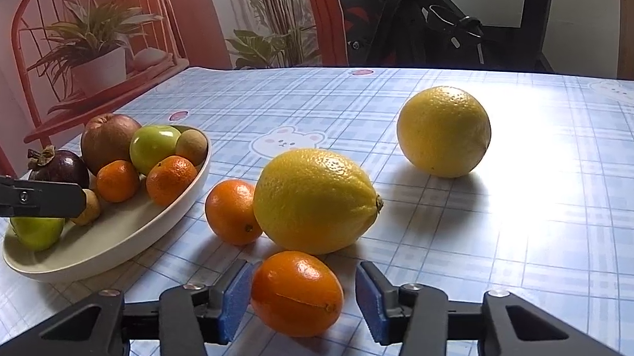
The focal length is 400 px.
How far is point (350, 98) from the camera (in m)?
0.382
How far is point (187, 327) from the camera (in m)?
0.077
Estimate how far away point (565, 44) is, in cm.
93.5
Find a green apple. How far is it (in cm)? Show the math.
Location: (152, 144)
Edges: (131, 161), (174, 127)
Apparent size = √((174 - 131)² + (161 - 127)²) = 55 px
Physical size ≈ 4.4 cm
Depth = focal length × physical size / apparent size = 400 × 4.4 / 55 = 32.0 cm
